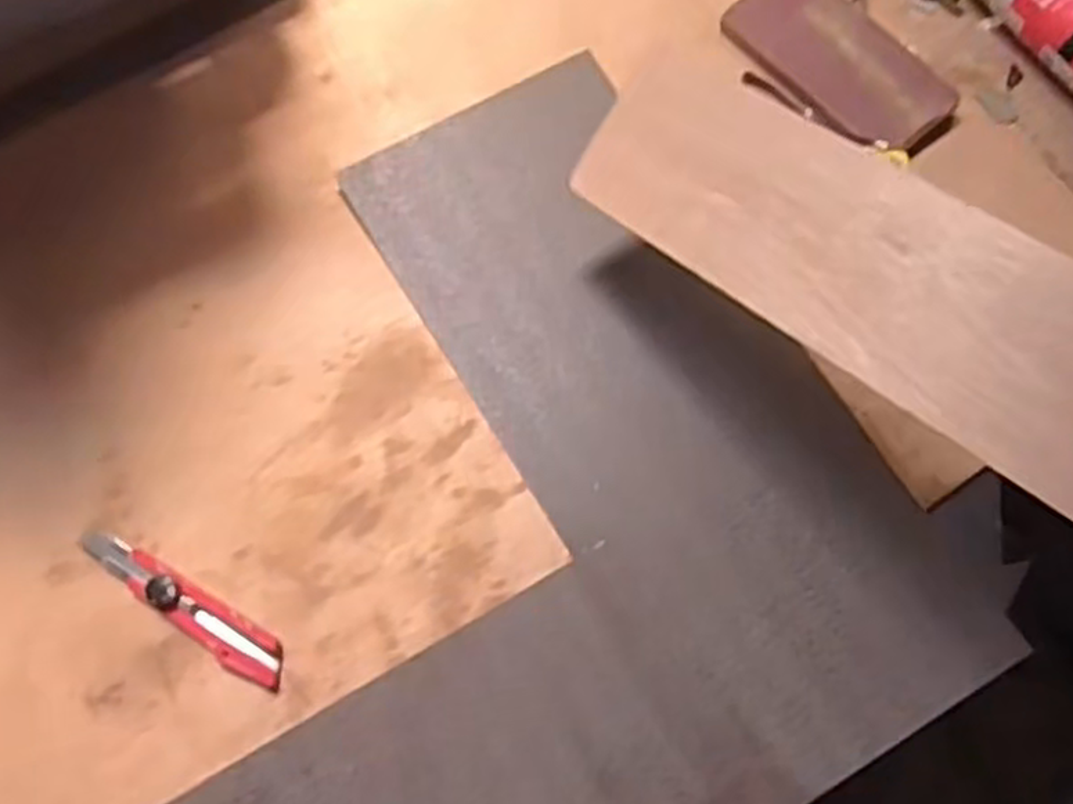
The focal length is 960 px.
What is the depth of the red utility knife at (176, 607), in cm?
66.3
